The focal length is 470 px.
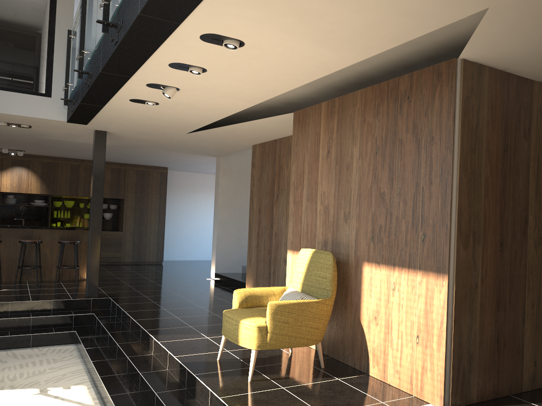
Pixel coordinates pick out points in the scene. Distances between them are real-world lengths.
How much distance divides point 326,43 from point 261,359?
2.99 meters

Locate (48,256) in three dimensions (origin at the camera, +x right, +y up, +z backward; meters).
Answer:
(-4.28, -0.91, -9.05)

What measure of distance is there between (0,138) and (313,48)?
779 centimetres

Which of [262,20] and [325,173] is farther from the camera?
[325,173]

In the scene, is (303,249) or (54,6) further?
(54,6)

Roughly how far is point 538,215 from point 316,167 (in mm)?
2186

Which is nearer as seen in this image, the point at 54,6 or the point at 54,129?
the point at 54,6

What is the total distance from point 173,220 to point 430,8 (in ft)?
39.5

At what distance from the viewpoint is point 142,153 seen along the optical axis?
403 inches

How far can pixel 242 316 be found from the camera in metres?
4.19

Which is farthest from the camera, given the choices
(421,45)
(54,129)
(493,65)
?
(54,129)

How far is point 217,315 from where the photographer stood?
658cm

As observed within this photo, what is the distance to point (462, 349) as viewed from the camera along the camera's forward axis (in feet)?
11.9

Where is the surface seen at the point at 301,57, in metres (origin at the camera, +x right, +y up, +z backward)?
(0.25, 1.22, -3.76)

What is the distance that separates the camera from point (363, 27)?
313 centimetres

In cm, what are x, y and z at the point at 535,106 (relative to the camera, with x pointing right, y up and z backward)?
(230, 89, -408)

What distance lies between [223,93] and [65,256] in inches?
232

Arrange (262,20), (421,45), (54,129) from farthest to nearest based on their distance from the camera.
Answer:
(54,129) → (421,45) → (262,20)

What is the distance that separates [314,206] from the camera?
5.19 metres

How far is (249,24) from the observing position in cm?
317

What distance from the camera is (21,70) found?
26.9 m

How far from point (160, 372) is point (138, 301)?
9.42 feet

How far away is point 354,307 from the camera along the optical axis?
4509 millimetres
